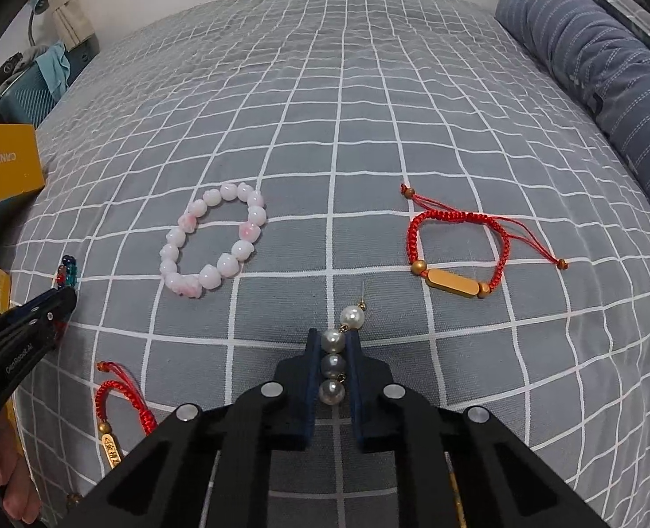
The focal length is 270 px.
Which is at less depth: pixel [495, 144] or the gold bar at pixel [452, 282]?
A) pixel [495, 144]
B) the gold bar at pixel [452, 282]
B)
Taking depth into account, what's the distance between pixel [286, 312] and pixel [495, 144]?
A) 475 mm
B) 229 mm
B)
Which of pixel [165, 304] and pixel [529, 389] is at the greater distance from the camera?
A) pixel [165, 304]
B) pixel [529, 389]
A)
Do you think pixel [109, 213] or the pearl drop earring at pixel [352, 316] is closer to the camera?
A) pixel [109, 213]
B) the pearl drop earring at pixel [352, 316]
B)
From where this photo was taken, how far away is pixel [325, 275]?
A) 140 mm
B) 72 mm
A)
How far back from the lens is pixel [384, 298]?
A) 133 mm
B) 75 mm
A)
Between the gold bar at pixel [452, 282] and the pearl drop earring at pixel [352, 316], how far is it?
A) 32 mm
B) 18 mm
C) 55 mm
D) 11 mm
C)
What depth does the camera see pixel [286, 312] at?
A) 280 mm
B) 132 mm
B)
